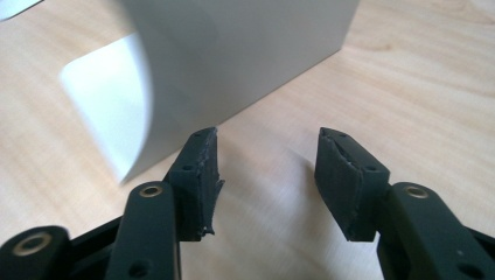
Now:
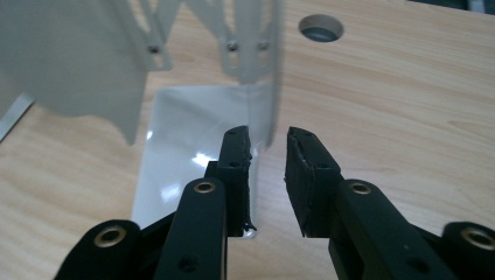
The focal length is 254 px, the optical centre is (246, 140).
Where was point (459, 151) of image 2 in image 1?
out of view
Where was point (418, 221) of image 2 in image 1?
out of view
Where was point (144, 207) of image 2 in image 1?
hidden
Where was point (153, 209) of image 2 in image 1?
hidden
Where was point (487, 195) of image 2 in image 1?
out of view
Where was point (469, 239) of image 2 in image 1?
on the gripper
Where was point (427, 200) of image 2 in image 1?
out of view
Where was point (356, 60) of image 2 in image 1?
out of view
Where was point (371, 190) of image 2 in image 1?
on the gripper
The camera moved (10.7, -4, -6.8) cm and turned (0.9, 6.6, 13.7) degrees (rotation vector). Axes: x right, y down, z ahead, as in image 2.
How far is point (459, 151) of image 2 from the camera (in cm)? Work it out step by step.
Match in image 1: out of view, so can't triangulate
Estimated depth ≈ 20.1 cm
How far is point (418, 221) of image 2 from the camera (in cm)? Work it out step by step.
Match in image 1: out of view, so can't triangulate
Estimated depth ≈ 17.5 cm
